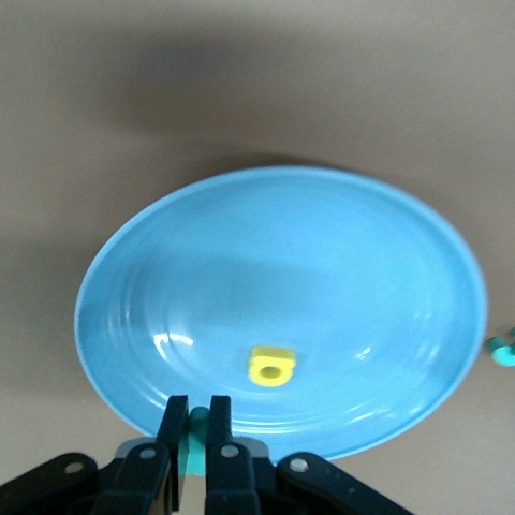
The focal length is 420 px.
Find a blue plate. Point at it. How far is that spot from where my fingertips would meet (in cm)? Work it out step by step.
Where the fingertips would meet: at (198, 419), depth ≈ 16.4 cm
Blue plate: at (322, 263), depth ≈ 20.1 cm
Forward = object depth - fingertip depth = 20.1 - 16.4 = 3.7 cm
Right of the fingertips ≈ 5.8 cm
Down from the fingertips ≈ -6.2 cm
Total distance = √(forward² + right² + down²) = √(3.7² + 5.8² + (-6.2)²) = 9.3 cm
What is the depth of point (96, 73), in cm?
15.8
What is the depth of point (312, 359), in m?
0.237
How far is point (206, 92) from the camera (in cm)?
16.2
